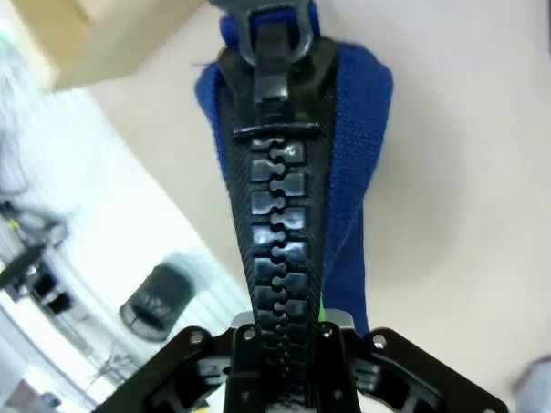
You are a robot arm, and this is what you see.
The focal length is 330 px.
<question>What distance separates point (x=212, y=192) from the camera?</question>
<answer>approximately 25.7 centimetres</answer>
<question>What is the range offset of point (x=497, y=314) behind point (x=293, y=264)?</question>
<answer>approximately 16.7 centimetres</answer>
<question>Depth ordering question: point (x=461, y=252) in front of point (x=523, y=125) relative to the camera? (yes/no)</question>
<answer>no</answer>
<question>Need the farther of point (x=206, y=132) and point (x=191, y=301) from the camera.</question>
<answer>point (x=191, y=301)</answer>
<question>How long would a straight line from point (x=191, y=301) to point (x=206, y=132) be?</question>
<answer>approximately 36.4 centimetres</answer>
